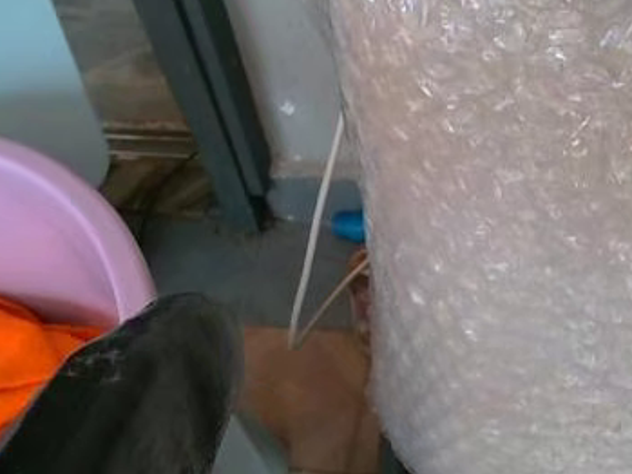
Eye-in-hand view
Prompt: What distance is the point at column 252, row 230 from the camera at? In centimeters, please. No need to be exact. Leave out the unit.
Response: 104

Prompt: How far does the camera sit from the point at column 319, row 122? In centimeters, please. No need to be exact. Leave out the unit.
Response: 94

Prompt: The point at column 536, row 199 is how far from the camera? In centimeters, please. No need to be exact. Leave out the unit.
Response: 18

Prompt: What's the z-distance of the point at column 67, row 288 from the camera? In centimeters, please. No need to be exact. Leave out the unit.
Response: 37

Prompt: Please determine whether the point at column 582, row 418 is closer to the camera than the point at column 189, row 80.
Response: Yes.

